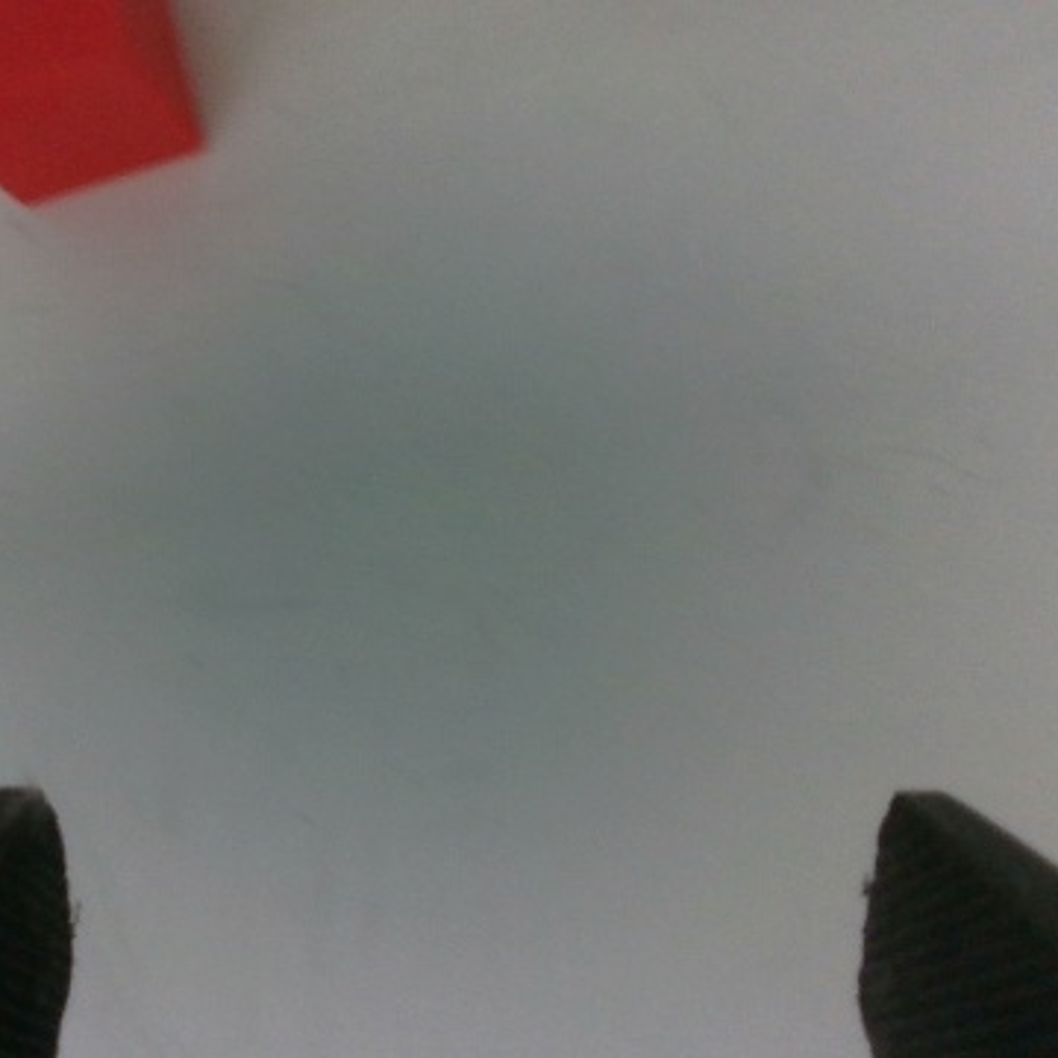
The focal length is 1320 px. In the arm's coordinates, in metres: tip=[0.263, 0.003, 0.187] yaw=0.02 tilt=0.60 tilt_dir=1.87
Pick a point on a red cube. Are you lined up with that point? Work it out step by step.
Red cube: at (45, 86)
Where the gripper would land if lowered straight down: (576, 863)
Gap right in the picture ≈ -0.106 m
Gap up in the picture ≈ 0.165 m
Picture right, in the arm's axes = (cos(yaw), sin(yaw)) = (cos(0.02), sin(0.02)) = (1.000, 0.020)
Picture up, in the arm's axes = (-sin(yaw), cos(yaw)) = (-0.020, 1.000)
Move = gap right × picture right + gap up × picture up = -0.106 × (1.000, 0.020) + 0.165 × (-0.020, 1.000) = (-0.109, 0.163) m
New position = tip + move = (0.263, 0.003) + (-0.109, 0.163) = (0.154, 0.166) m
Length of the move = √((-0.109)² + 0.163²) = 0.196 m
Lined up (within 0.02 m)? 0.196 ≥ 0.02, so no
